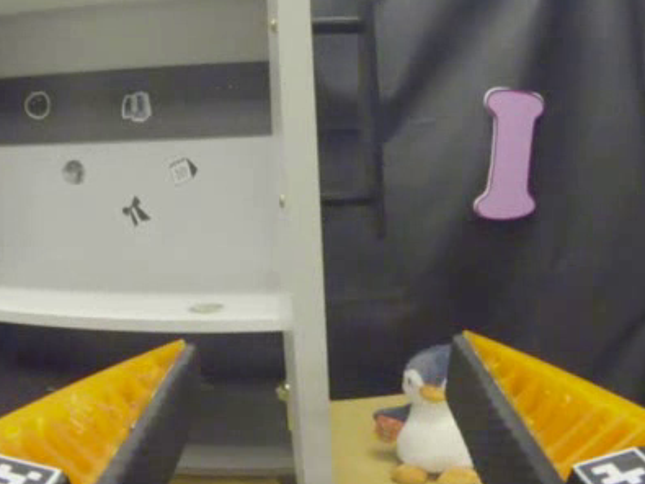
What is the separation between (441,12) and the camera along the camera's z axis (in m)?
0.94

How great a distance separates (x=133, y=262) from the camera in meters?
0.76

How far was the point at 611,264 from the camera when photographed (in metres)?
1.06

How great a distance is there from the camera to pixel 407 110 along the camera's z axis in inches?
38.75

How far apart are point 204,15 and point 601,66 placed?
0.83 meters

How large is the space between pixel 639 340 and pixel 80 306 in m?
1.19

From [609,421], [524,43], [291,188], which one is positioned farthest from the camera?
[524,43]

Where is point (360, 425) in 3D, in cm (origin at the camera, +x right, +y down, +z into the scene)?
(7.2, 40.4, 95.0)

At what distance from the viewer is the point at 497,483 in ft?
0.35

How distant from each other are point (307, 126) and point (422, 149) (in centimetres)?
81.6

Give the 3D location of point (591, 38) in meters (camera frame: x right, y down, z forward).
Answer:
(0.595, -0.469, 0.945)

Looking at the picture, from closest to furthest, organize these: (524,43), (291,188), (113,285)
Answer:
(291,188)
(113,285)
(524,43)

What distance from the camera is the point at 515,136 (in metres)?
1.00

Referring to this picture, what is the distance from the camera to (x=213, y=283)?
69.2 centimetres

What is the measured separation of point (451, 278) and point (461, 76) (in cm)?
46.9

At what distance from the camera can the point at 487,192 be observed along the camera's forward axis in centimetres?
102.2

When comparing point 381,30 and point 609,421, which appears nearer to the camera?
point 609,421

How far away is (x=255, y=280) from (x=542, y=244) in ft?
2.14

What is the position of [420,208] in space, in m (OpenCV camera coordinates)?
(0.195, -0.072, 1.025)

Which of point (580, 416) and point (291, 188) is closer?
point (580, 416)

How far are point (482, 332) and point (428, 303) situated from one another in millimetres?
155

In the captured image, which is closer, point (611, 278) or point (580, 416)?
point (580, 416)

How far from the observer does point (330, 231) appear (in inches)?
40.36
